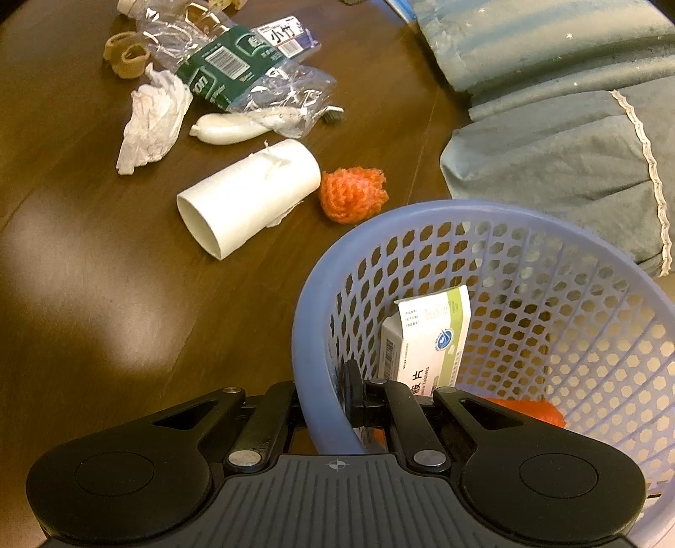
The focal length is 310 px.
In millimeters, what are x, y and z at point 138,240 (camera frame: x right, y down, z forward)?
(-117, -24, 153)

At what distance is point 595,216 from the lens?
0.308 m

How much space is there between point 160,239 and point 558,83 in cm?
61.4

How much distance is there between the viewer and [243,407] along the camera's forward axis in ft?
0.260

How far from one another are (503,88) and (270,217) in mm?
594

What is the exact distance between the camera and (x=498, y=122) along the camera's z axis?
42.9 cm

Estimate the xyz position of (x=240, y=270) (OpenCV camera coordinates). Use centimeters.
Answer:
(-6.3, -0.7, 19.5)

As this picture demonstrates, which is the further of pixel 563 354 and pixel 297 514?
pixel 563 354

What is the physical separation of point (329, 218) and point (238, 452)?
21.2 cm

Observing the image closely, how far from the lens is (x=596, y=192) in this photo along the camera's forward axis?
303 millimetres

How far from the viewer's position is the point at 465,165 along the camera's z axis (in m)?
0.427

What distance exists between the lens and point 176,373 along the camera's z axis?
0.517 ft

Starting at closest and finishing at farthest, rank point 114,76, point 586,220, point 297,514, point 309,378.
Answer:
point 297,514, point 309,378, point 114,76, point 586,220

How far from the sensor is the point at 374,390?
0.301 ft

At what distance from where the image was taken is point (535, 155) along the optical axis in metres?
0.347

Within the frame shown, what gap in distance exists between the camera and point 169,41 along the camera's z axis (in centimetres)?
14.4

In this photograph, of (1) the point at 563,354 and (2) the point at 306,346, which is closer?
(2) the point at 306,346

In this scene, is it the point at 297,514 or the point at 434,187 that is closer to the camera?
the point at 297,514

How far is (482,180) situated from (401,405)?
426 millimetres

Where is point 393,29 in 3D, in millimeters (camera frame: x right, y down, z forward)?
(105, -476, 436)

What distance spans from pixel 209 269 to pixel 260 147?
102mm

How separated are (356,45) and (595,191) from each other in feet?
1.273

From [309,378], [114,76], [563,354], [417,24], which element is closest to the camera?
[309,378]
